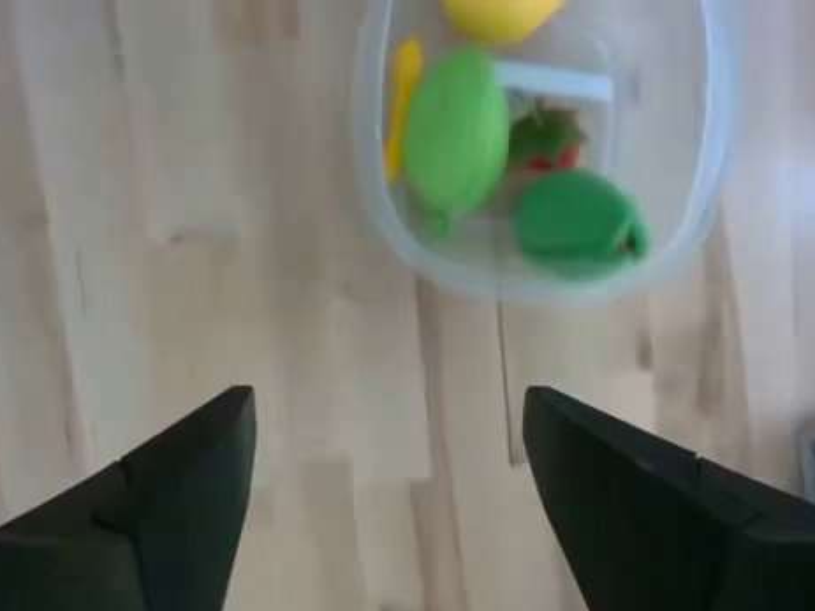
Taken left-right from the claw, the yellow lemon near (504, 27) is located 58 mm right.
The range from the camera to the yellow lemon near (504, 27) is 255 mm.
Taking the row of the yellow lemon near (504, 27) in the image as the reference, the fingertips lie below it.
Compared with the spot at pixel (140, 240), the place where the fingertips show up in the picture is lower.
